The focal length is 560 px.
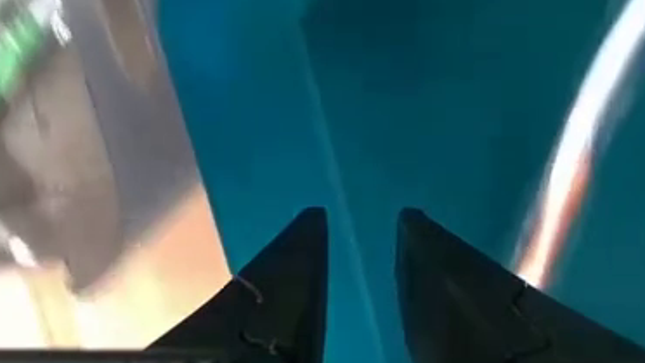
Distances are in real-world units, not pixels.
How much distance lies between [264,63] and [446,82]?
54 mm

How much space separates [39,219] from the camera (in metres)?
0.223

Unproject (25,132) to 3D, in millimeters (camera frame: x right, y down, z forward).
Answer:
(-115, -19, 213)

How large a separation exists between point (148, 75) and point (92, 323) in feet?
0.477

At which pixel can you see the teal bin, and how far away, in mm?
(481, 91), 164 mm

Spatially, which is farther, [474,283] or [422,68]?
[422,68]

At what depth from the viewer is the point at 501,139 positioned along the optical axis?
0.546 ft

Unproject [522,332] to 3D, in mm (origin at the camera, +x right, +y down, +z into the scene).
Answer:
(23, 17, 65)

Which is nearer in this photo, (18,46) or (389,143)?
(389,143)

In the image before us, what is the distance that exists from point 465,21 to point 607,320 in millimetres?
101

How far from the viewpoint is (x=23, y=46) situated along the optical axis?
0.195 m

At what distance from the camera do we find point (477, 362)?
0.071 m

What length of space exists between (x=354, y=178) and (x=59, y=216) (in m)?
0.123

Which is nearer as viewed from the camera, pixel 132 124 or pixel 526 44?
pixel 132 124

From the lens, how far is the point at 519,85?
160mm

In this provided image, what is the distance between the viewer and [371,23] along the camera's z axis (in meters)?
0.161

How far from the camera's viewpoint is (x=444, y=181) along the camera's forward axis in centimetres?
17.4

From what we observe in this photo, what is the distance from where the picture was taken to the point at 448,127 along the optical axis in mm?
169
